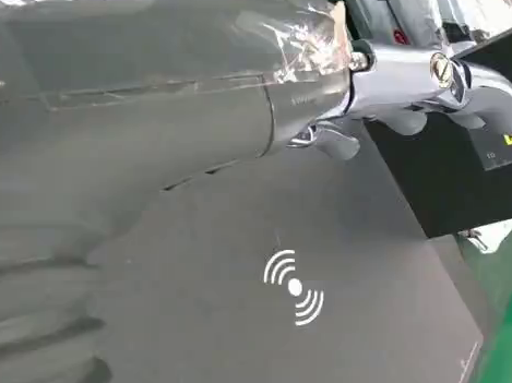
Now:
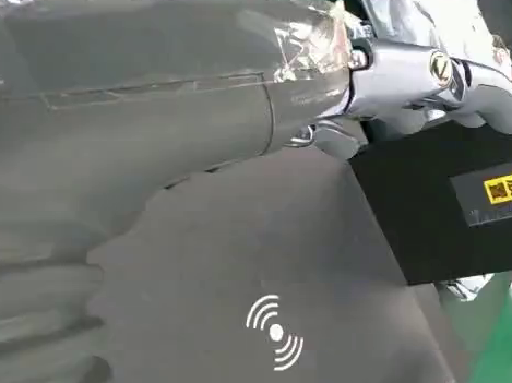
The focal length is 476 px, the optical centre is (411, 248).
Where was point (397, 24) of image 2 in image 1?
out of view
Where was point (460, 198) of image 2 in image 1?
[475, 144]
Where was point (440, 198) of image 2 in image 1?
[454, 143]
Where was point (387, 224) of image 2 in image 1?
[400, 176]
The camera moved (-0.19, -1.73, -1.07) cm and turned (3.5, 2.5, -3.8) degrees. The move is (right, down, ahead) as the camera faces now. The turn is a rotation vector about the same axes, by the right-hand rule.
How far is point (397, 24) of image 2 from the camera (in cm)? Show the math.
Match in image 1: out of view, so can't triangulate
Depth by eye ≈ 48.8 cm
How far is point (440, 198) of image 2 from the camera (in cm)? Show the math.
Match in image 1: (454, 143)
Lens distortion: small
Corrected for the turn = (454, 143) rotated by (-3.5, -2.5, 3.8) degrees = (439, 176)
Parallax in y = 176 - 198 = -22 px
Pixels from centre = 176 - 248 = -72 px
Depth = (focal length * move down - pixels from centre * move ahead) / parallax = (476 * (-1.73) - (-72) * (-1.07)) / (-22) = (-823.48 - 77.04) / (-22) = -900.52 / (-22) = 40.9 cm
